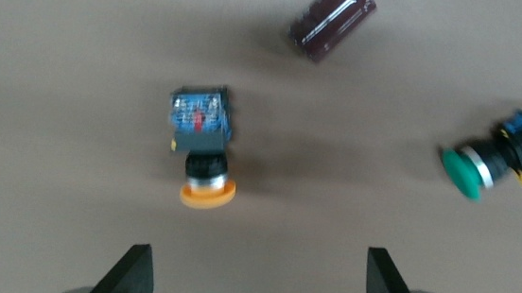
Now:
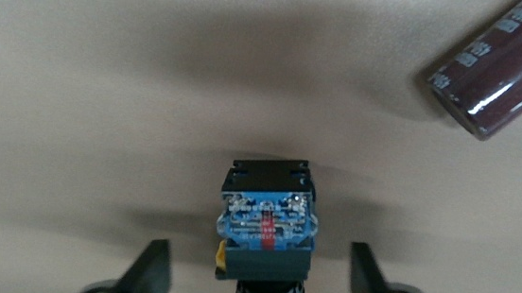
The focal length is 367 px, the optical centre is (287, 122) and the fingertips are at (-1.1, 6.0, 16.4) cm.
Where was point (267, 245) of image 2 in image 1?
[197, 129]
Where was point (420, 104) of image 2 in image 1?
[288, 48]
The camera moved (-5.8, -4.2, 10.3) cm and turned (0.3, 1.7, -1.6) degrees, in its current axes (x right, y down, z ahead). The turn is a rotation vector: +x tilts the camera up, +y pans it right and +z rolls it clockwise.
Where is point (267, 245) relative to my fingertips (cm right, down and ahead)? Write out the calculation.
In image 1: (197, 129)
Lens distortion: small
Without the rotation = (197, 129) rotated by (-0.3, -1.7, 1.6) degrees = (185, 128)
Parallax in y = 128 - 245 = -117 px
Pixels from centre = 128 - 122 = 6 px
Depth = (focal length · move down - pixels from centre · move ahead) / parallax = (367 · (-4.2) - 6 · 10.3) / (-117) = (-1541.4 - 61.8) / (-117) = -1603.2 / (-117) = 13.7 cm
Right of the camera = (x - centre x) · depth / focal length = (267 - 287) · 13.7 / 367 = -0.7 cm
Down from the camera = (y - centre y) · depth / focal length = (245 - 122) · 13.7 / 367 = 4.6 cm
From the fingertips = (right, down, depth) - fingertips = (-0.7, 4.6, 13.7) - (-1.1, 6.0, 16.4) = (0.4, -1.4, -2.7) cm
Is that point where the fingertips would close? maybe
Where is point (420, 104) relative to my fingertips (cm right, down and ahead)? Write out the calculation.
In image 1: (288, 48)
Lens distortion: small
Without the rotation = (288, 48) rotated by (-0.3, -1.7, 1.6) degrees = (279, 50)
Parallax in x = 279 - 420 = -141 px
Pixels from centre = 279 - 287 = -8 px
Depth = (focal length · move right - pixels from centre · move ahead) / parallax = (367 · (-5.8) - (-8) · 10.3) / (-141) = (-2128.6 - (-82.4)) / (-141) = -2046.2 / (-141) = 14.5 cm
Right of the camera = (x - centre x) · depth / focal length = (420 - 287) · 14.5 / 367 = 5.3 cm
Down from the camera = (y - centre y) · depth / focal length = (104 - 122) · 14.5 / 367 = -0.7 cm
From the fingertips = (right, down, depth) - fingertips = (5.3, -0.7, 14.5) - (-1.1, 6.0, 16.4) = (6.4, -6.7, -1.9) cm
Is that point where the fingertips would close? no
